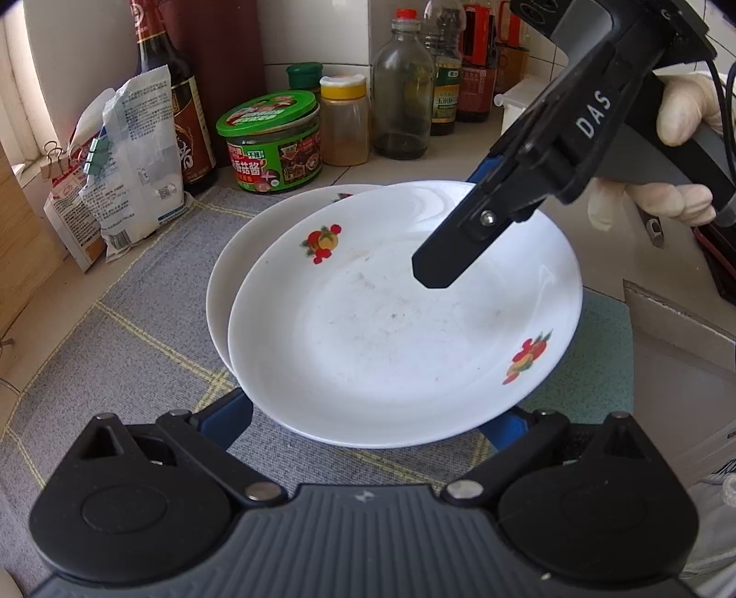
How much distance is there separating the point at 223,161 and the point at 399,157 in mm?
209

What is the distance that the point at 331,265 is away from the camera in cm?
20.1

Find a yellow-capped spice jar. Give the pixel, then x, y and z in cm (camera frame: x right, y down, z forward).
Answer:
[345,120], at (-2.0, -19.8, 32.1)

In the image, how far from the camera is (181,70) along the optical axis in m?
0.24

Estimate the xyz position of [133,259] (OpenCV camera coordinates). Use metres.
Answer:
(-0.225, -0.048, 0.277)

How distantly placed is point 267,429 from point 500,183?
0.548 feet

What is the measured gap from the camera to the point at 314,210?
0.25m

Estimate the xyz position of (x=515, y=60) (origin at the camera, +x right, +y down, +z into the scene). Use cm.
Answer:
(27.9, -45.9, 46.4)

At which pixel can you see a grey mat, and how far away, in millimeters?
(138, 322), 226 millimeters

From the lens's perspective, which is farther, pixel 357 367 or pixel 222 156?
pixel 222 156

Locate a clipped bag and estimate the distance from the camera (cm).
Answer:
[134,161], 24.3 cm

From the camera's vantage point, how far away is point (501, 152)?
0.19 meters

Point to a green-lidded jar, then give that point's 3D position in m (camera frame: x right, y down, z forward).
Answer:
(272, 143), at (-0.085, -0.152, 0.281)

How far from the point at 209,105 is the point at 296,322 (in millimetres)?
295

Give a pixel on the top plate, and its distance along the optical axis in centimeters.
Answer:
[391,331], 17.2 centimeters

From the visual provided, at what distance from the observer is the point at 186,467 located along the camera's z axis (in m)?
0.07

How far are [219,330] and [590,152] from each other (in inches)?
7.24

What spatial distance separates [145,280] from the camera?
25.4 cm

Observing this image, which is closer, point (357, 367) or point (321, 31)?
point (357, 367)

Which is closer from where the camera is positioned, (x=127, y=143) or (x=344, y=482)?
(x=344, y=482)

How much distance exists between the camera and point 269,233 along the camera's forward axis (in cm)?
23.4

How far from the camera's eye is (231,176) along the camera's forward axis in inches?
13.90
